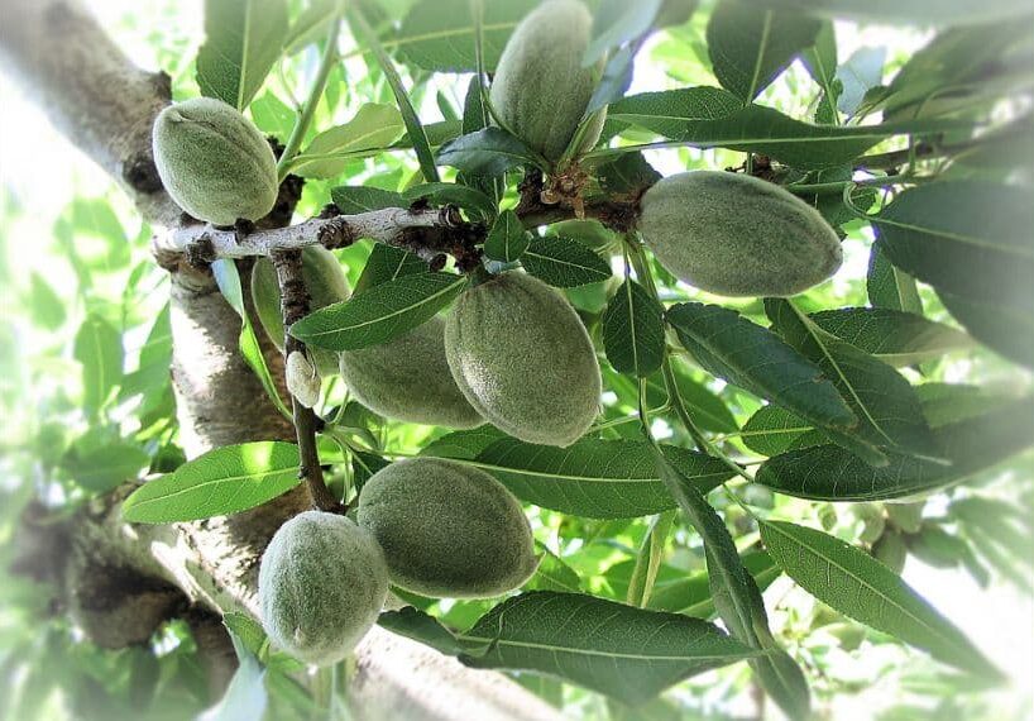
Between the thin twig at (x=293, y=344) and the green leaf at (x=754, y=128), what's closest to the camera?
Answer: the green leaf
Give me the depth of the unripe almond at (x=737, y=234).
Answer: 27.1 centimetres
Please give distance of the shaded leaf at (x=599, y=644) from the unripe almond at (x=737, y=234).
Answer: 8.1 centimetres
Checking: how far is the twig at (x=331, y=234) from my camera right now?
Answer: 29.9 centimetres
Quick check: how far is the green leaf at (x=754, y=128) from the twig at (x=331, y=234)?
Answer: 8.9 centimetres
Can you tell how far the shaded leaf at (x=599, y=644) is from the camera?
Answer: 27.6 centimetres
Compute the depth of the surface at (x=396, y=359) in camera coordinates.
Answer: 31.7 centimetres
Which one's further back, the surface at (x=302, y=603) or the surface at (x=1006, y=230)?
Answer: the surface at (x=302, y=603)
